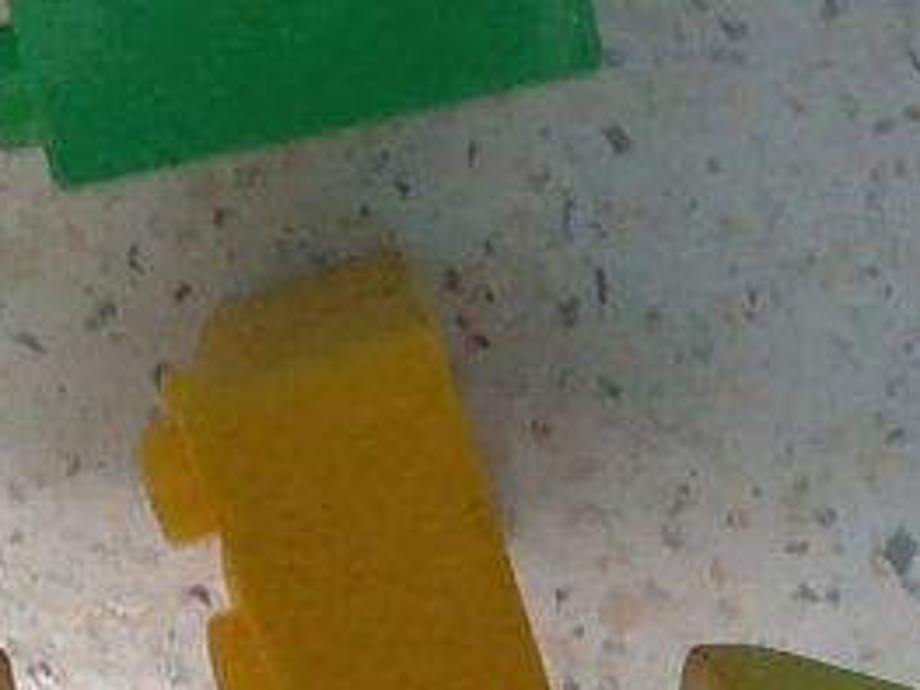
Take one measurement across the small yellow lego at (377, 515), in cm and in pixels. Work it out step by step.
Actual span ≈ 1.9 cm
Endpoints: (225, 567), (487, 479)
Span in pixels = √((487 − 225)² + (567 − 479)²) = 276 px
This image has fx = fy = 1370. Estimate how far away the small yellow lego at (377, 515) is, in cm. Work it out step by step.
Depth = focal length × actual span ÷ span in pixels = 1370 × 1.9 ÷ 276 = 9.4 cm
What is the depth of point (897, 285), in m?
0.13
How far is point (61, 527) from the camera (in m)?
0.13
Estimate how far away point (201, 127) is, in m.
0.09
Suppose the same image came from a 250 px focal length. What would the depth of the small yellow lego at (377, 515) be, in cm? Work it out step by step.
Depth = focal length × actual span ÷ span in pixels = 250 × 1.9 ÷ 276 = 1.7 cm
